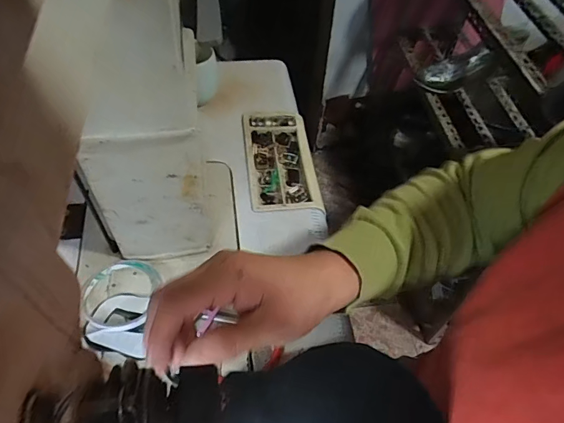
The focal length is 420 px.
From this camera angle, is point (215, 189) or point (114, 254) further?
point (215, 189)

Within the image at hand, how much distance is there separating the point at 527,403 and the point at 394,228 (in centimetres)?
14.0

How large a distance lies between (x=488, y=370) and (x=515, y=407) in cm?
2.3

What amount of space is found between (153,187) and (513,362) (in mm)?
312

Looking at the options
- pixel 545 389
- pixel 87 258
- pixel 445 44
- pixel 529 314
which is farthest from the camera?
pixel 445 44

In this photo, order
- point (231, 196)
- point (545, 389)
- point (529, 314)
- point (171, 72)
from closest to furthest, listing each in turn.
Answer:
point (545, 389) < point (529, 314) < point (171, 72) < point (231, 196)

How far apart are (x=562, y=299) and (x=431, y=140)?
1.106 meters

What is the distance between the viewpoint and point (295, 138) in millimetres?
643

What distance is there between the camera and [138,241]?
1.509 feet

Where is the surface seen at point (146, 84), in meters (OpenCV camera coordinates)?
(-0.098, -0.092, 0.307)

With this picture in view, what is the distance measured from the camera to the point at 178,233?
0.460 metres

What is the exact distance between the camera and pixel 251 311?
0.783ft

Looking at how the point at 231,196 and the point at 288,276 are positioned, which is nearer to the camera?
the point at 288,276

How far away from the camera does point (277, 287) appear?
24.5 cm

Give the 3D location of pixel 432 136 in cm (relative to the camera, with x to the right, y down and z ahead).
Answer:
(44.6, -22.1, 125.6)

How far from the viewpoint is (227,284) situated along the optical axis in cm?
23.7

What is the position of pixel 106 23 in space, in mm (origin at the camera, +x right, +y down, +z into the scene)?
(-111, -119, 270)

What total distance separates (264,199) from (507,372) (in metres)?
0.388

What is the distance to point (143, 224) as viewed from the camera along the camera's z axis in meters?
0.434

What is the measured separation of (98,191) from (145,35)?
0.167 meters

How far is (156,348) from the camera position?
23.4cm

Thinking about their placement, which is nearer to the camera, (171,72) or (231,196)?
(171,72)

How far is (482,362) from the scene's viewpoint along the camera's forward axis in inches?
9.96
